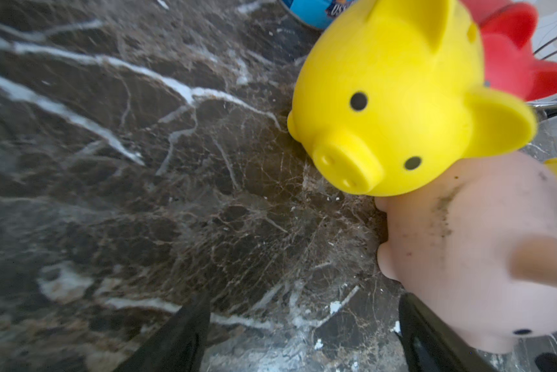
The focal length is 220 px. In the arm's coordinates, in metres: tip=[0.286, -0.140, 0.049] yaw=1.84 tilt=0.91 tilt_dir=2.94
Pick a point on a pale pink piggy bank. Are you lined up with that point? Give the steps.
Pale pink piggy bank: at (485, 248)
Going straight down, the gripper lands at: (268, 293)
Gap right in the image ≈ 0.083 m
Gap up in the image ≈ 0.023 m
Image right, in the arm's axes = (cos(yaw), sin(yaw)) = (cos(1.84), sin(1.84)) = (-0.266, 0.964)
Image up, in the arm's axes = (-sin(yaw), cos(yaw)) = (-0.964, -0.266)
Move = gap right × image right + gap up × image up = 0.083 × (-0.266, 0.964) + 0.023 × (-0.964, -0.266) = (-0.044, 0.074) m
Goal = tip + move = (0.286, -0.140) + (-0.044, 0.074) = (0.242, -0.066) m
Distance to move = √((-0.044)² + 0.074²) = 0.086 m
Lined up (within 0.02 m)? 0.086 ≥ 0.02, so no
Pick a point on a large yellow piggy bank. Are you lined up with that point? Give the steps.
Large yellow piggy bank: at (396, 109)
Going straight down, the gripper lands at: (268, 293)
Gap right in the image ≈ 0.018 m
Gap up in the image ≈ 0.073 m
Image right, in the arm's axes = (cos(yaw), sin(yaw)) = (cos(1.84), sin(1.84)) = (-0.266, 0.964)
Image up, in the arm's axes = (-sin(yaw), cos(yaw)) = (-0.964, -0.266)
Move = gap right × image right + gap up × image up = 0.018 × (-0.266, 0.964) + 0.073 × (-0.964, -0.266) = (-0.075, -0.002) m
Goal = tip + move = (0.286, -0.140) + (-0.075, -0.002) = (0.211, -0.142) m
Distance to move = √((-0.075)² + (-0.002)²) = 0.075 m
Lined up (within 0.02 m)? 0.075 ≥ 0.02, so no
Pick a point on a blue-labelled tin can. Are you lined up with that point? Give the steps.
Blue-labelled tin can: at (315, 5)
Going straight down, the gripper lands at: (268, 293)
Gap right in the image ≈ 0.021 m
Gap up in the image ≈ 0.203 m
Image right, in the arm's axes = (cos(yaw), sin(yaw)) = (cos(1.84), sin(1.84)) = (-0.266, 0.964)
Image up, in the arm's axes = (-sin(yaw), cos(yaw)) = (-0.964, -0.266)
Move = gap right × image right + gap up × image up = 0.021 × (-0.266, 0.964) + 0.203 × (-0.964, -0.266) = (-0.201, -0.034) m
Goal = tip + move = (0.286, -0.140) + (-0.201, -0.034) = (0.085, -0.174) m
Distance to move = √((-0.201)² + (-0.034)²) = 0.204 m
Lined up (within 0.02 m)? 0.204 ≥ 0.02, so no
